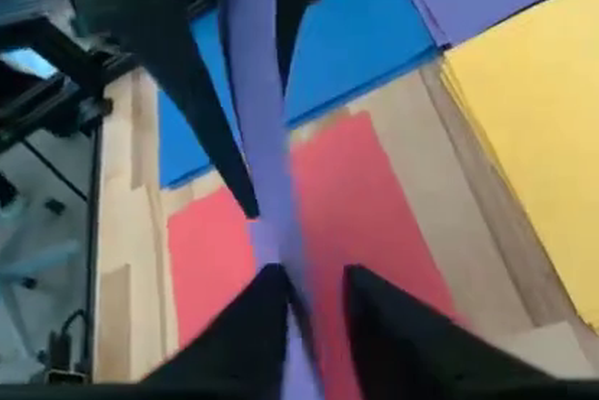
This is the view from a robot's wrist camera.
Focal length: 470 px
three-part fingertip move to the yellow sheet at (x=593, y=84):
right by 21.3 centimetres; up by 2.1 centimetres; forward by 24.0 centimetres
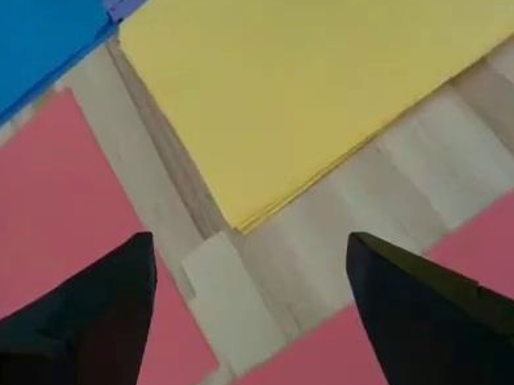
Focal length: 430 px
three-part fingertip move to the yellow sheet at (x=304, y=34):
right by 5.7 centimetres; up by 4.7 centimetres; forward by 26.4 centimetres
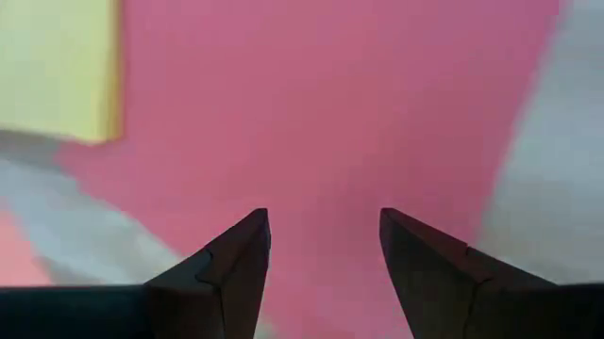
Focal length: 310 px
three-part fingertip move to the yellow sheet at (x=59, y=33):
left by 17.6 centimetres; up by 7.2 centimetres; forward by 13.2 centimetres
